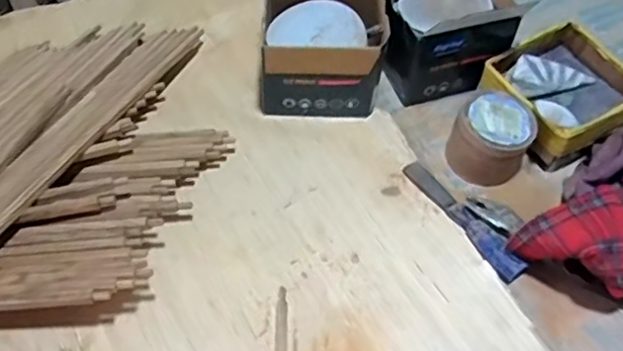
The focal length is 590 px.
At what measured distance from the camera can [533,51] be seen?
0.711 m

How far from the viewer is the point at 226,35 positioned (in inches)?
30.48

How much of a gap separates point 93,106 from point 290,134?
22.3 centimetres

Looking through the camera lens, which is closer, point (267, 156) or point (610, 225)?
point (610, 225)

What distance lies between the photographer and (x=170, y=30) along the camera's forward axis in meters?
0.779

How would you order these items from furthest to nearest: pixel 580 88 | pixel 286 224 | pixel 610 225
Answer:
pixel 580 88, pixel 286 224, pixel 610 225

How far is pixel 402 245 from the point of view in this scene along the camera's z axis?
0.618m

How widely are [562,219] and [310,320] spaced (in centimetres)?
25.5

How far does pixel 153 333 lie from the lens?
565mm

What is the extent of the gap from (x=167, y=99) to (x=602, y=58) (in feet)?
1.699

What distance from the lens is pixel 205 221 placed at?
2.066ft

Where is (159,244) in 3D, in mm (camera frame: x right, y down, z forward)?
(-157, 71, 616)

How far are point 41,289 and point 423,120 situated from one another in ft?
1.469

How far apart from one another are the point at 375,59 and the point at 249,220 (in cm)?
21.9

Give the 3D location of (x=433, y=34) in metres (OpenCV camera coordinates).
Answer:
(0.131, -0.152, 0.637)

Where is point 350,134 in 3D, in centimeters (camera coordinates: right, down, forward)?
(4.6, -4.8, 69.7)

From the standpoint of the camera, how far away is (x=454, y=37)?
0.657 m

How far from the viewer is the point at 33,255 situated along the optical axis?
56.1cm

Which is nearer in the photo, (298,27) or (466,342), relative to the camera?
(466,342)

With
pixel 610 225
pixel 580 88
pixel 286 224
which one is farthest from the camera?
pixel 580 88

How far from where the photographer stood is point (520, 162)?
0.665 meters

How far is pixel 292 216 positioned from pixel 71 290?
228 millimetres

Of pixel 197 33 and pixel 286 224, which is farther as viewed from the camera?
pixel 197 33
